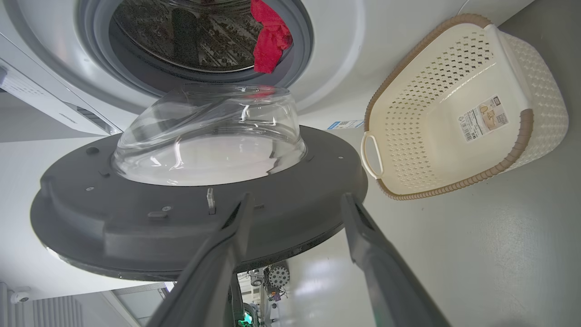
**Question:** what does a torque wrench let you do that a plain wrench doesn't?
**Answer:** It lets you tighten a fastener to a specific torque.

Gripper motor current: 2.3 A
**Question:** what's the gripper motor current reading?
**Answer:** The gripper motor current is 2.3 A.

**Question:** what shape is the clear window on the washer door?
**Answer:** Rounded, like a bowl

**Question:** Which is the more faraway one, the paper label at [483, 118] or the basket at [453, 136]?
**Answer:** basket

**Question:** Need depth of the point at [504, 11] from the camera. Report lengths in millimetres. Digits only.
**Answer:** 313

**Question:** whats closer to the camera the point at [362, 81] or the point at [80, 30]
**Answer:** point at [80, 30]

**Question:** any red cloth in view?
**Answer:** Yes, there's a red cloth at the opening of the washing machine drum.

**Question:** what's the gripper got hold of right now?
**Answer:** Nothing is visible between the fingers; they're open in front of the washer door.

